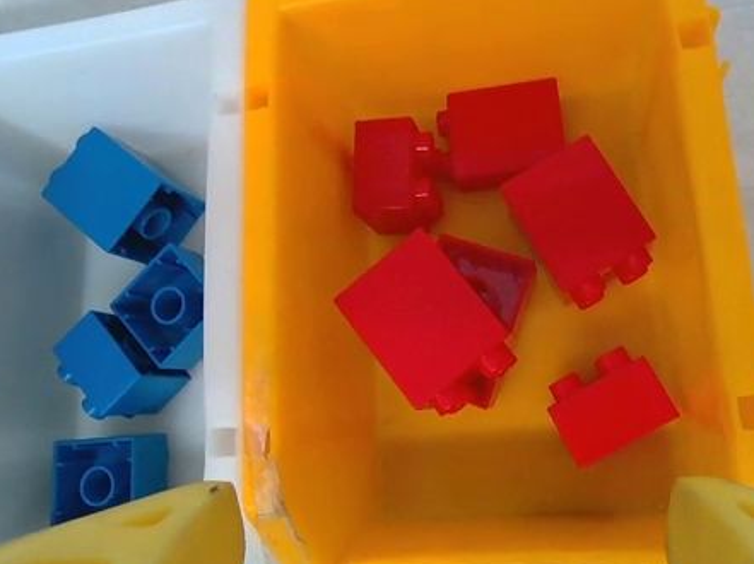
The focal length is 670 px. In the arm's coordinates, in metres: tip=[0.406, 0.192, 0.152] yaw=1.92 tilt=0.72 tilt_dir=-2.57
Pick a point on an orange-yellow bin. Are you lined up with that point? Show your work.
Orange-yellow bin: pixel (724, 243)
Spot straight below the gripper: (526, 463)
Error right in the picture ≈ 0.052 m
Error up in the picture ≈ 0.051 m
Picture right, in the arm's axes = (cos(yaw), sin(yaw)) = (cos(1.92), sin(1.92)) = (-0.342, 0.940)
Picture up, in the arm's axes = (-sin(yaw), cos(yaw)) = (-0.940, -0.342)
Move = error right * picture right + error up * picture up = 0.052 * (-0.342, 0.940) + 0.051 * (-0.940, -0.342) = (-0.066, 0.031) m
Goal = tip + move = (0.406, 0.192) + (-0.066, 0.031) = (0.340, 0.223) m
Distance to move = sqrt((-0.066)^2 + 0.031^2) = 0.073 m
Lined up (within 0.02 m)? 0.073 >= 0.02, so no
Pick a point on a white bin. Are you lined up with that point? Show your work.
White bin: pixel (5, 72)
Spot straight below the gripper: (526, 463)
Error right in the picture ≈ -0.152 m
Error up in the picture ≈ 0.119 m
Picture right, in the arm's axes = (cos(yaw), sin(yaw)) = (cos(1.92), sin(1.92)) = (-0.342, 0.940)
Picture up, in the arm's axes = (-sin(yaw), cos(yaw)) = (-0.940, -0.342)
Move = error right * picture right + error up * picture up = -0.152 * (-0.342, 0.940) + 0.119 * (-0.940, -0.342) = (-0.060, -0.184) m
Goal = tip + move = (0.406, 0.192) + (-0.060, -0.184) = (0.346, 0.008) m
Distance to move = sqrt((-0.060)^2 + (-0.184)^2) = 0.194 m
Lined up (within 0.02 m)? 0.194 >= 0.02, so no
